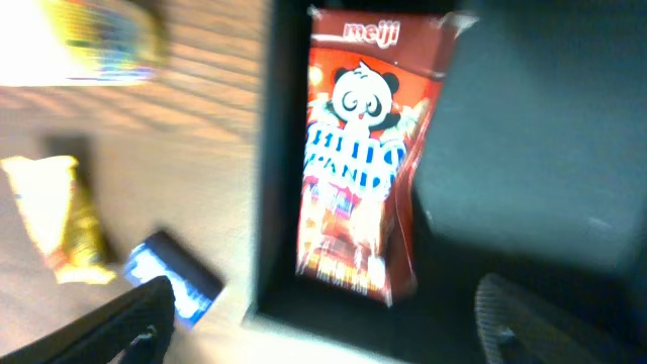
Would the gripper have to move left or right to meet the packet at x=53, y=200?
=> Left.
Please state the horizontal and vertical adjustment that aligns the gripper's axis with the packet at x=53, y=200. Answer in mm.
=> Left: 224 millimetres; down: 57 millimetres.
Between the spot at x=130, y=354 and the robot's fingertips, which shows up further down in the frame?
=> The spot at x=130, y=354.
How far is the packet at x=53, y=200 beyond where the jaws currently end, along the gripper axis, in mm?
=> 166 millimetres.
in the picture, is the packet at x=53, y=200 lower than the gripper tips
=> No.
